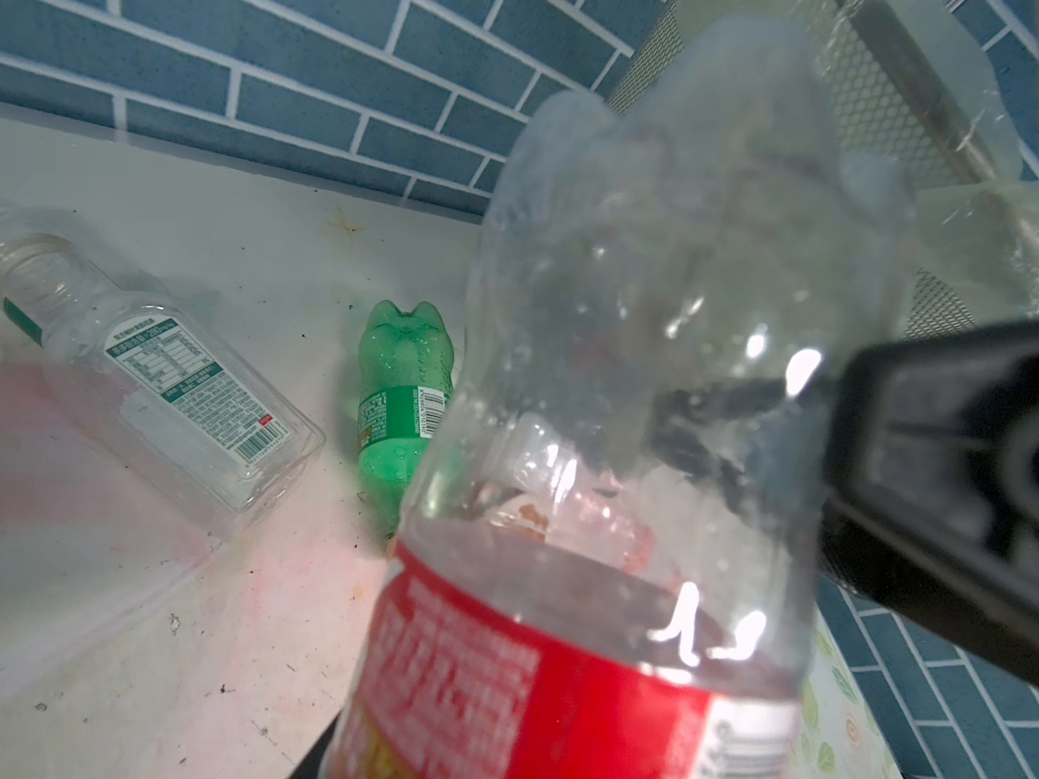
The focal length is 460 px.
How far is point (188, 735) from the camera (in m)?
0.202
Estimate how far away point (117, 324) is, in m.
0.197
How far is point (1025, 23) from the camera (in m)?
0.434
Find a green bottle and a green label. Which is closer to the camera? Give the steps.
Green bottle: at (405, 347), depth ≈ 28.6 cm
Green label: at (15, 313), depth ≈ 19.8 cm
Comparison: 19.8 < 28.6
Answer: green label
